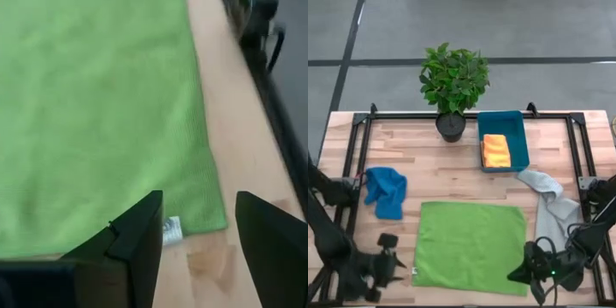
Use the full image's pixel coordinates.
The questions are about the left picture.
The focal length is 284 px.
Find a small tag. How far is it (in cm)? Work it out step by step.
Location: (171, 229)
Opposite edges: (172, 216), (172, 243)
Apparent size = 243 - 216 = 27 px
True size ≈ 2.0 cm
Depth = focal length · true size / apparent size = 284 · 2.0 / 27 = 21.0 cm
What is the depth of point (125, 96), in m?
0.265
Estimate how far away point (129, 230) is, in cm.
7.2
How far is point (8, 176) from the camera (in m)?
0.233
